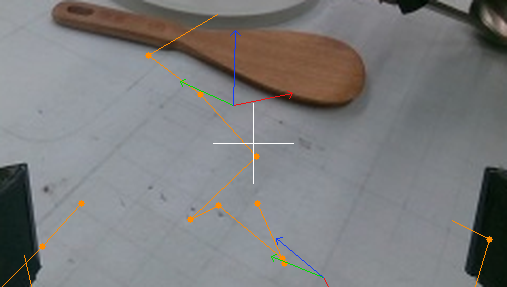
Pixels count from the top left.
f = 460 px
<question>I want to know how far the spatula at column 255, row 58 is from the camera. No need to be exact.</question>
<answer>The camera is 312 mm from the spatula at column 255, row 58.</answer>
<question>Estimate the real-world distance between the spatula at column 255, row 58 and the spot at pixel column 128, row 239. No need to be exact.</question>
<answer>Looks like 156 mm.</answer>
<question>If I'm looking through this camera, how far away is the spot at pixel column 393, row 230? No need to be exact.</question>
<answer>242 mm.</answer>
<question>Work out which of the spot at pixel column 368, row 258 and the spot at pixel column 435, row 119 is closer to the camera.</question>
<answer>I'd say the spot at pixel column 368, row 258.</answer>
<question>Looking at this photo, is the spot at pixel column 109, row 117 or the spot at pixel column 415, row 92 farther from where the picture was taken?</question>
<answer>It's the spot at pixel column 415, row 92.</answer>
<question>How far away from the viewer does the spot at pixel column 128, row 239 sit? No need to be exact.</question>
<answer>Close to 210 mm.</answer>
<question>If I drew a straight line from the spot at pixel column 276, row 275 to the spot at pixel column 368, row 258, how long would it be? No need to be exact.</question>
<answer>Just about 47 mm.</answer>
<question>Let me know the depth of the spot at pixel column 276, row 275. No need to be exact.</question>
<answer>Close to 212 mm.</answer>
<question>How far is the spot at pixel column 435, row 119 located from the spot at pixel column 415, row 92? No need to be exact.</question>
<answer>~27 mm</answer>
